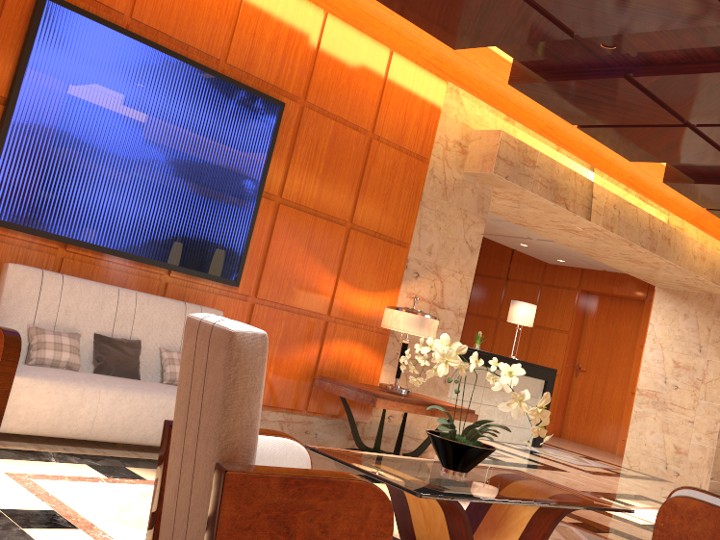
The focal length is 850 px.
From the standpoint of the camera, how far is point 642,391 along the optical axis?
12979 mm

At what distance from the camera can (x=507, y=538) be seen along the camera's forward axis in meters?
4.10

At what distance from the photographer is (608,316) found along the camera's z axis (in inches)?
608

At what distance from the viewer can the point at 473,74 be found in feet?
26.6

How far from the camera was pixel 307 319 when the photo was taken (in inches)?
274

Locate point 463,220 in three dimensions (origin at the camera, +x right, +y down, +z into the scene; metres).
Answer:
(1.00, -0.48, 8.28)

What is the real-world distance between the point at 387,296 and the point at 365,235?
2.09 feet

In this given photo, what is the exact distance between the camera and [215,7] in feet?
19.7

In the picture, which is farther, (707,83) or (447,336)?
(707,83)

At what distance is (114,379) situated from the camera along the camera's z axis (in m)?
5.17

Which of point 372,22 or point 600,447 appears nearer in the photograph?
point 372,22

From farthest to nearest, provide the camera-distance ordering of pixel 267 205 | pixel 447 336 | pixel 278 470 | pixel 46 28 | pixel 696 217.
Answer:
pixel 696 217 → pixel 267 205 → pixel 46 28 → pixel 447 336 → pixel 278 470

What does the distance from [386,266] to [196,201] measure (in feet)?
6.88

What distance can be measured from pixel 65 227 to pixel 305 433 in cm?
279

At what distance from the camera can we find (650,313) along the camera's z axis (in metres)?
13.2

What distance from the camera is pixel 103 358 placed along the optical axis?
5262 mm

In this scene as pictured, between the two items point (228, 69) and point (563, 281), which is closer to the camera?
point (228, 69)

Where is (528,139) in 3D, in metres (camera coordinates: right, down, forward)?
(1.77, -1.37, 8.89)

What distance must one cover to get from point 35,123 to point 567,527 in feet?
15.1

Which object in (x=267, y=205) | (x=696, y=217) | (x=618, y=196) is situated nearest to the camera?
(x=267, y=205)

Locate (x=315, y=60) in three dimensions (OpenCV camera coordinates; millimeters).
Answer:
(-358, -1677, 6730)

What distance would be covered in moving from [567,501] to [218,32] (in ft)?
13.0

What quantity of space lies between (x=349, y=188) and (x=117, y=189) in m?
2.16
